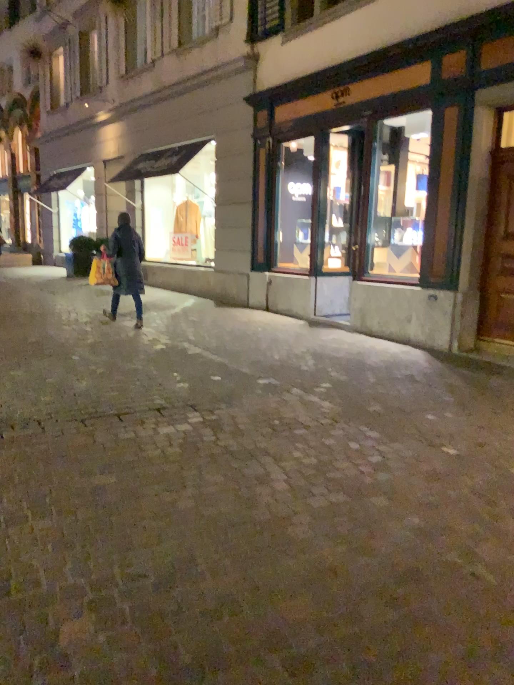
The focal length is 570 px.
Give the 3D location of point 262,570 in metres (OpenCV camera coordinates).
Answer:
(0.02, 0.91, 2.20)

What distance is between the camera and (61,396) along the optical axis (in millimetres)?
4316

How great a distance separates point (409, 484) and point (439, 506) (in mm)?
244

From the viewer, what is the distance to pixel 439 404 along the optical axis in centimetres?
451

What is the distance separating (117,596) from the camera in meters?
2.01

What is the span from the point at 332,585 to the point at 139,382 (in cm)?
291

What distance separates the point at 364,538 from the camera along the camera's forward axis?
2.47 meters

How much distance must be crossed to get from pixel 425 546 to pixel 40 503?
177cm

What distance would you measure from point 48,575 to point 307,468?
152 cm

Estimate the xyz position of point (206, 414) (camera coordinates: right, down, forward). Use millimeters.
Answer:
(-350, 561, 3982)

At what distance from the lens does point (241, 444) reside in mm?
3484

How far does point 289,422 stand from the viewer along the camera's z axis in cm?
393

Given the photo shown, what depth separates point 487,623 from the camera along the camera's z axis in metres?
1.96

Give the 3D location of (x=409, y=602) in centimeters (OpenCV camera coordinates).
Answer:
(56, 97, 205)

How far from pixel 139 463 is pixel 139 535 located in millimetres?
768

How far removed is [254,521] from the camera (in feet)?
8.40

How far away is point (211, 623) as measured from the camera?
190cm

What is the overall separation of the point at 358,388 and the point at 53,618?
3424mm
